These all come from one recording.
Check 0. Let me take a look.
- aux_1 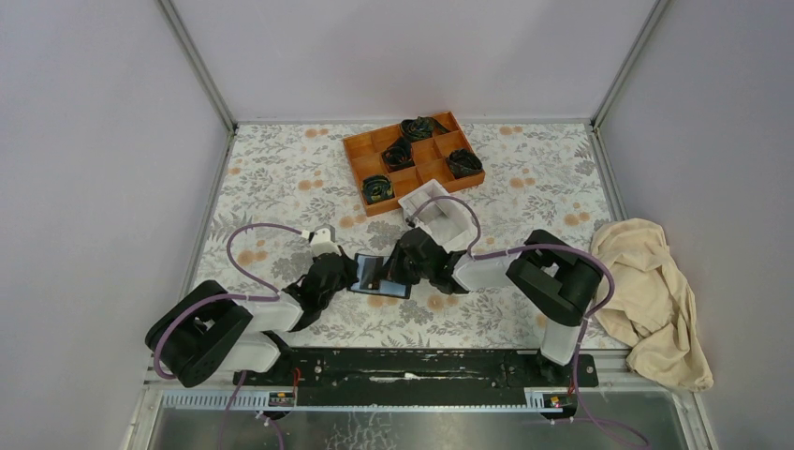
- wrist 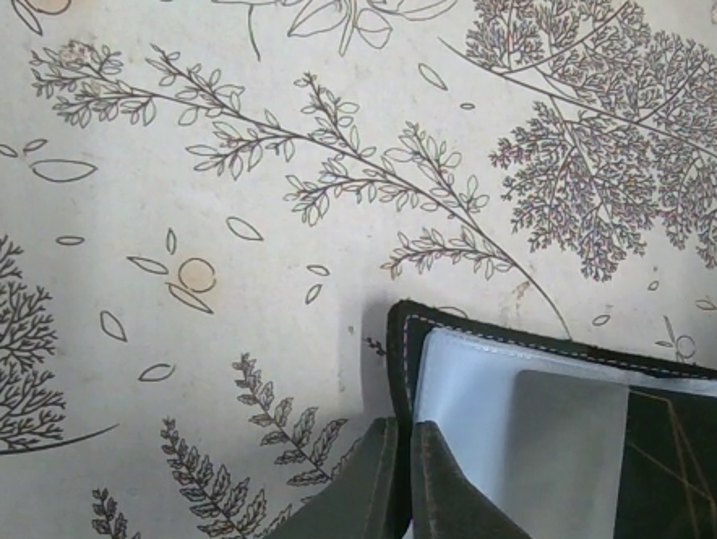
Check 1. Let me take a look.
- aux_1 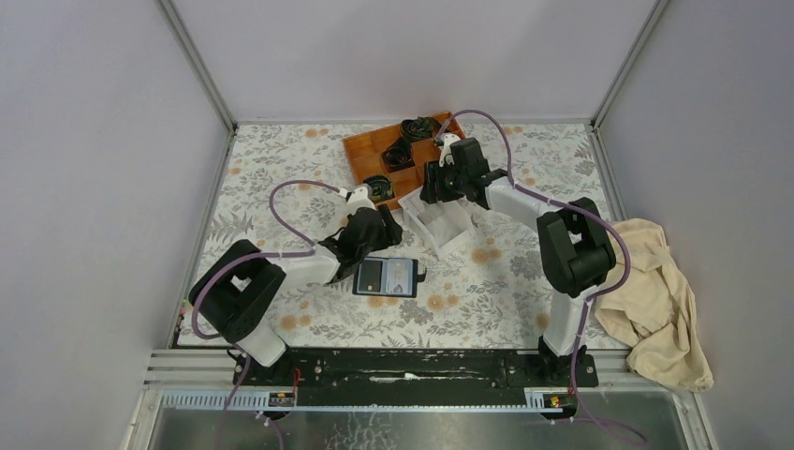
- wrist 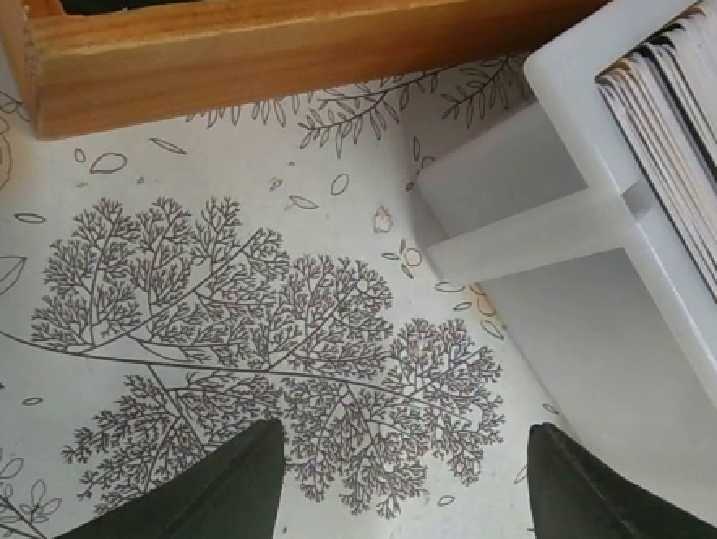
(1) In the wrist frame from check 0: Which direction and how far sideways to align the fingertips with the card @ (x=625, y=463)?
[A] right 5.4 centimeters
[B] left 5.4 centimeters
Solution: A
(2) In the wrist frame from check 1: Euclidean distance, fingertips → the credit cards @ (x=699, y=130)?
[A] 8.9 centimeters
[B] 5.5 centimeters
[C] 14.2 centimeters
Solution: A
